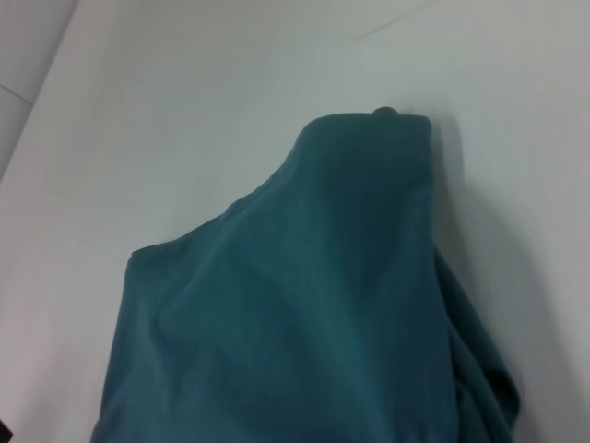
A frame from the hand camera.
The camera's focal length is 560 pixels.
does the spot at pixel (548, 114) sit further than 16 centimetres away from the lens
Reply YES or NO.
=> YES
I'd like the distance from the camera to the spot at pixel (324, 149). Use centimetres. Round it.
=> Approximately 29 centimetres.
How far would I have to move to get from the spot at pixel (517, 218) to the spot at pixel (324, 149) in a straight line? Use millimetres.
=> Straight line: 98 millimetres.
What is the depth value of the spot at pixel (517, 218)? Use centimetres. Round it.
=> It's about 26 centimetres away.
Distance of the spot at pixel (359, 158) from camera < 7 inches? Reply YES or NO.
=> NO
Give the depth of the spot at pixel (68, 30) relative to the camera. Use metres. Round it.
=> It's roughly 1.00 metres from the lens.
